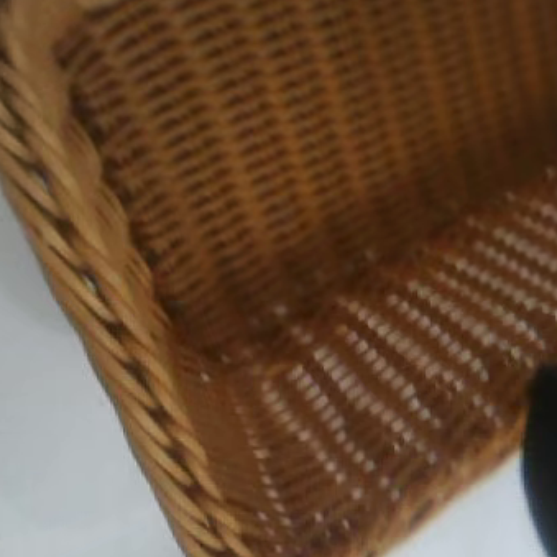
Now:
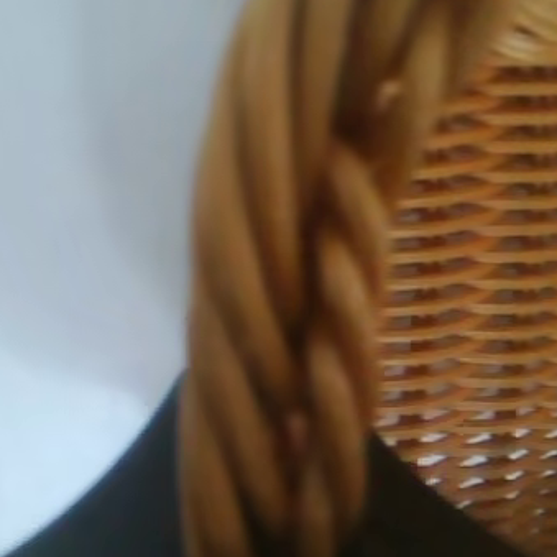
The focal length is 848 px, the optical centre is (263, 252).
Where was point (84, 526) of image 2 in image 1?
on the gripper
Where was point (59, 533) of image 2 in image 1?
on the gripper
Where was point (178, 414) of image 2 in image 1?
on the gripper
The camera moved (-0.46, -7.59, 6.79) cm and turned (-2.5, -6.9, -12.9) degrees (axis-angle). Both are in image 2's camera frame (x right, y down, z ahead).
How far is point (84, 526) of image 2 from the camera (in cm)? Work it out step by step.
In image 1: it moves with the camera, so can't triangulate
Depth by eye ≈ 7.7 cm
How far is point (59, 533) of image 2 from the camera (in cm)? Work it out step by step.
In image 1: it moves with the camera, so can't triangulate
Depth by eye ≈ 7.6 cm
